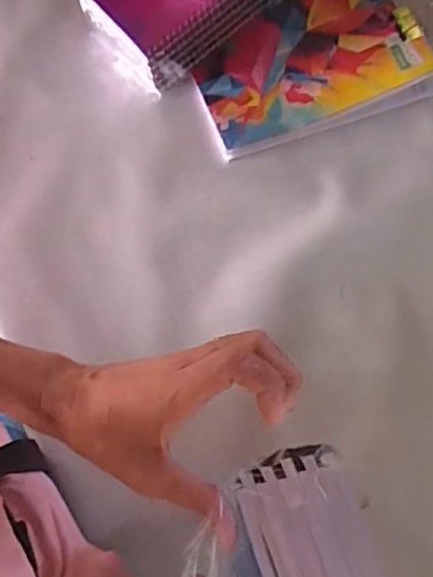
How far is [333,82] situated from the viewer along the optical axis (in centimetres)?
53.3

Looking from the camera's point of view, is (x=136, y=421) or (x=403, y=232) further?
(x=403, y=232)

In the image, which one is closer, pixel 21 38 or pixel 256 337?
pixel 256 337

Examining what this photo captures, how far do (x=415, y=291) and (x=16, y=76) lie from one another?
1.250 ft

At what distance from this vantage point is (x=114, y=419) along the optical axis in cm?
33.0

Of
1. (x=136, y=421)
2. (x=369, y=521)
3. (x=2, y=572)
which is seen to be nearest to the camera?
(x=2, y=572)

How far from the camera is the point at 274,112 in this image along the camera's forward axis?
526mm

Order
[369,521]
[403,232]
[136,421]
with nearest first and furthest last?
[136,421]
[369,521]
[403,232]

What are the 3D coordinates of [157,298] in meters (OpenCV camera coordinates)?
(-0.047, 0.008, 0.500)

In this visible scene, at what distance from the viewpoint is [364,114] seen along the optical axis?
20.69 inches

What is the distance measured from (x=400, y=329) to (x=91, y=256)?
0.253m

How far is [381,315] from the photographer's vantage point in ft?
1.602

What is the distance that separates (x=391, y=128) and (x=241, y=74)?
13.5 centimetres

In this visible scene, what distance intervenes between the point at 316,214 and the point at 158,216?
0.129 metres

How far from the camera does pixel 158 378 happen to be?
328mm

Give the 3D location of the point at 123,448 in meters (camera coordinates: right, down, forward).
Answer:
(-0.049, 0.085, 0.331)

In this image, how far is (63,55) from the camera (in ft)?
1.779

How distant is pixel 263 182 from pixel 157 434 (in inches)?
10.34

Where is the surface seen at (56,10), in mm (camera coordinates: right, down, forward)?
(-139, -241, 544)

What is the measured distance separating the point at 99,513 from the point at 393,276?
0.937 feet

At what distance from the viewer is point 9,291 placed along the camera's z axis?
0.497 m

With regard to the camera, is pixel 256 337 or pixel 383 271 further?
pixel 383 271

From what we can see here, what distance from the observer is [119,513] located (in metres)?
0.447
